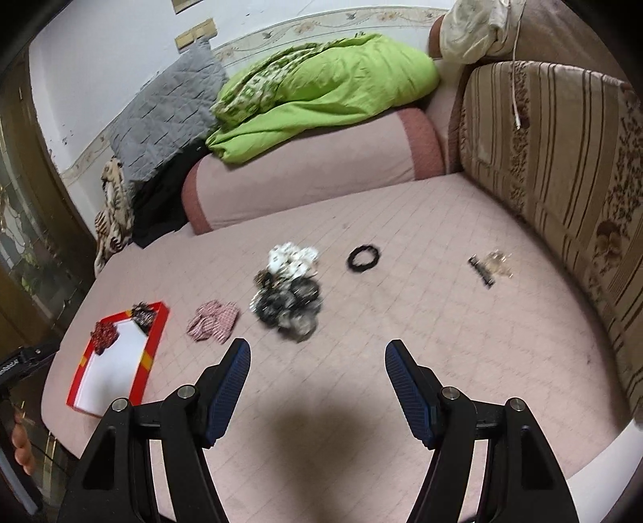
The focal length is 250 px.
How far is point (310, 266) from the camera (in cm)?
40.7
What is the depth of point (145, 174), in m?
0.71
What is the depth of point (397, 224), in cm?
46.4
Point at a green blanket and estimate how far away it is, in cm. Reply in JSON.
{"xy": [342, 82], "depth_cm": 48.6}
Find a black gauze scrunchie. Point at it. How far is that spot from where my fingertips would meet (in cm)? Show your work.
Where the fingertips would meet: at (319, 346), depth ≈ 12.9 cm
Black gauze scrunchie: at (371, 249), depth ≈ 42.1 cm
Ahead = object depth - fingertip depth = 42.1 - 12.9 = 29.2 cm
Right of the fingertips ≈ 9.4 cm
Down from the fingertips ≈ -8.6 cm
Total distance = sqrt(ahead^2 + right^2 + down^2) = sqrt(29.2^2 + 9.4^2 + (-8.6)^2) = 31.9 cm
